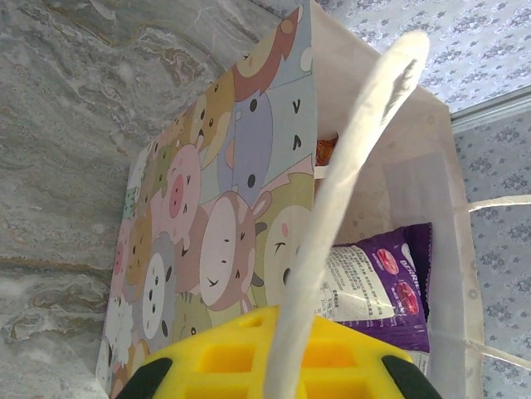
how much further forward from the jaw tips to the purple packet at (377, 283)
About 2.8 inches
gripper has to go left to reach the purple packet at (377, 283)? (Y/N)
N
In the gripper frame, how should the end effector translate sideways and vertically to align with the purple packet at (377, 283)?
Right: 2.2 inches; down: 1.8 inches
